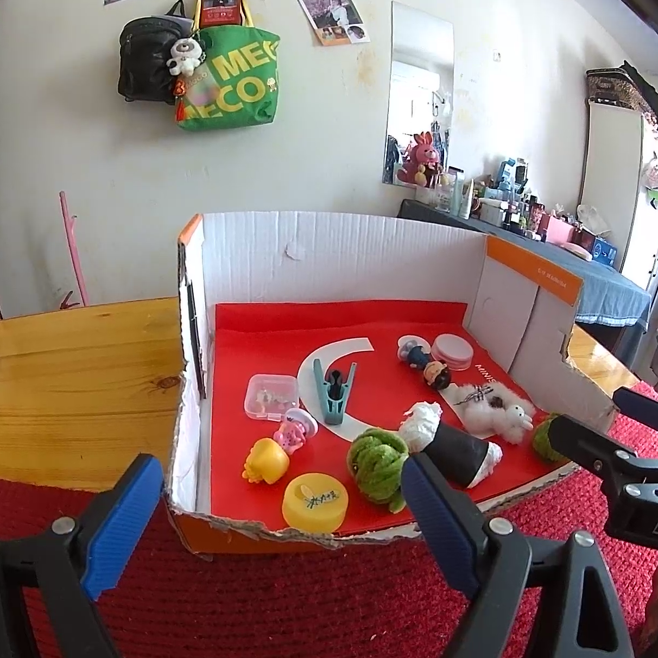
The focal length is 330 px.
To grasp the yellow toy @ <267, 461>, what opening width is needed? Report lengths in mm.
around 20 millimetres
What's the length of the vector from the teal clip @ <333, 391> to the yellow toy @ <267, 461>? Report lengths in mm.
around 82 millimetres
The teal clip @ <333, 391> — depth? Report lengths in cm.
around 22.0 centimetres
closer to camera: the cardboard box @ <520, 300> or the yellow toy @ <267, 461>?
the yellow toy
